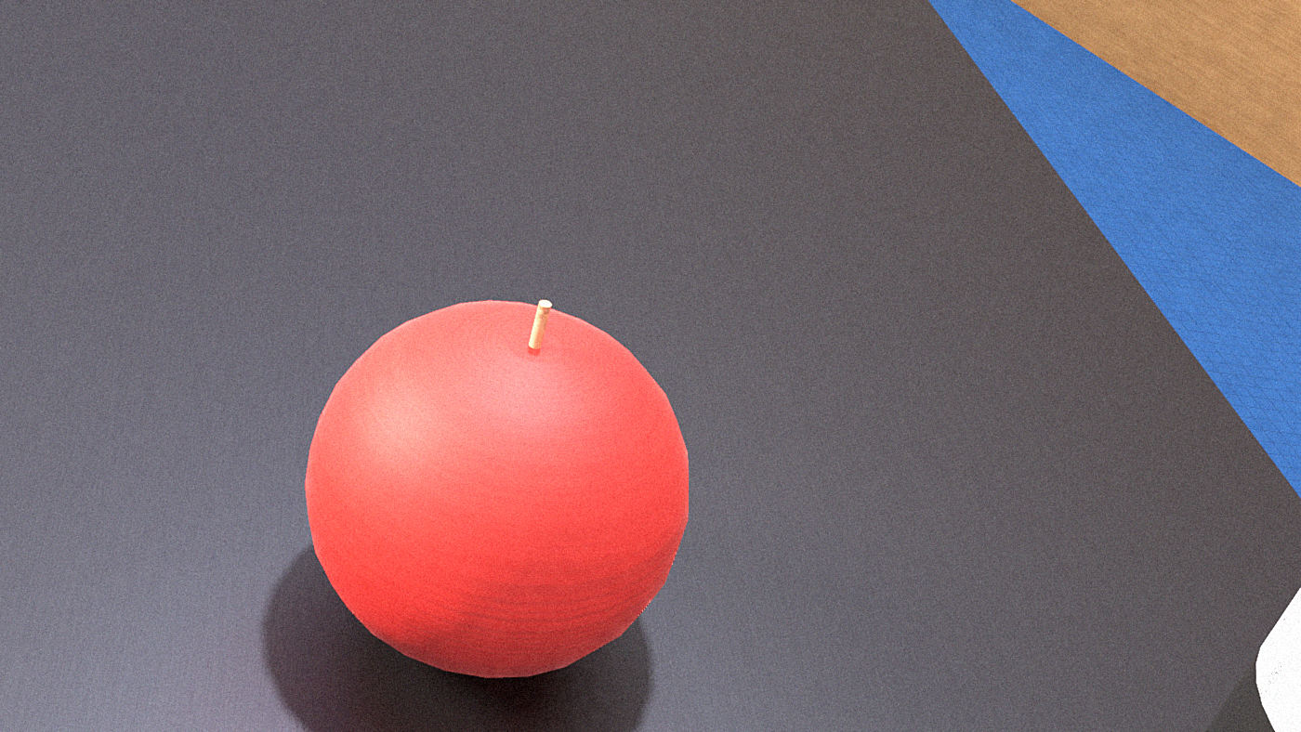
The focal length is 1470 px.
Operator: From where the camera sits, does the spot at column 1072, row 131 lie nearer than the spot at column 100, row 20? Return a boolean.
Robot: false
Operator: In this picture, how far from the camera is the spot at column 640, row 486?
Robot: Maybe 0.291 m.
Operator: Identify whichever of the spot at column 1112, row 190 and the spot at column 409, row 511 lies farther from the camera.
Robot: The spot at column 1112, row 190 is the more distant one.
